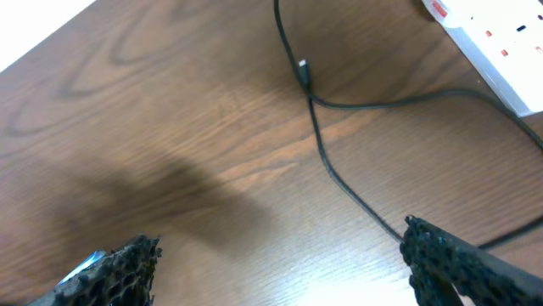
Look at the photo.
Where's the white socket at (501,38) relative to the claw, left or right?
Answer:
right
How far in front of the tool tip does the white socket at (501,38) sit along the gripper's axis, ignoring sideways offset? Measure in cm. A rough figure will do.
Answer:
19 cm
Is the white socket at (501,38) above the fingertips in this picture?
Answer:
yes
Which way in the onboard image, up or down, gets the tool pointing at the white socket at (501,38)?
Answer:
up
